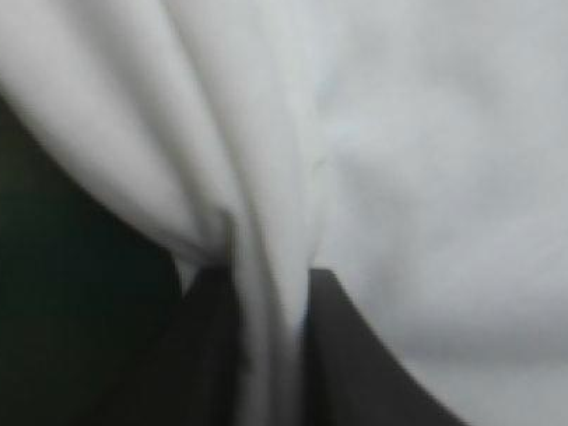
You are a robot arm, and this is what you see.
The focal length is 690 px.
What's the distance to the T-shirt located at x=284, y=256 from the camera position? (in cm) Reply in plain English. It's roughly 10.9cm from the lens.
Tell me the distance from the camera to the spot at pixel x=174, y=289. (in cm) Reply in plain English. About 11.7cm from the camera.
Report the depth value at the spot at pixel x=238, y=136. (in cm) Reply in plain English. I'd say 10.5cm.
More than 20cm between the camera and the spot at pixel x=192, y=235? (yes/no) No.
